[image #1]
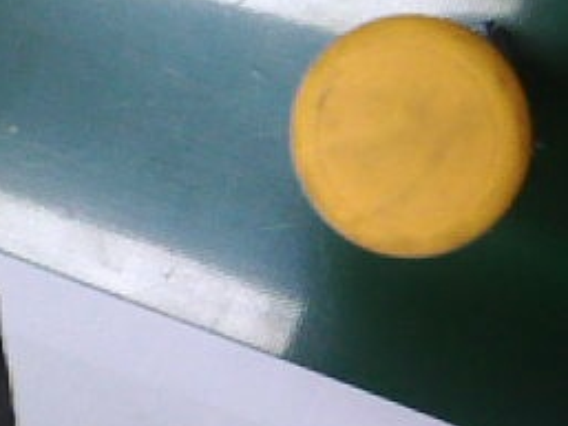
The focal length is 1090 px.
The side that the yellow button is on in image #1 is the right.
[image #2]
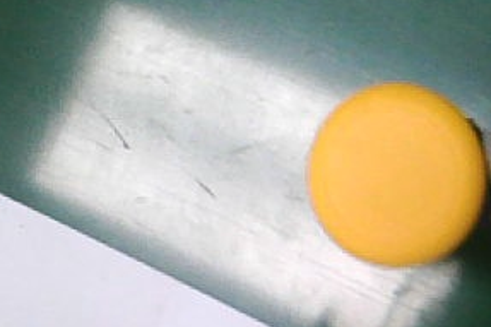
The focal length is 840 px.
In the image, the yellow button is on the right.
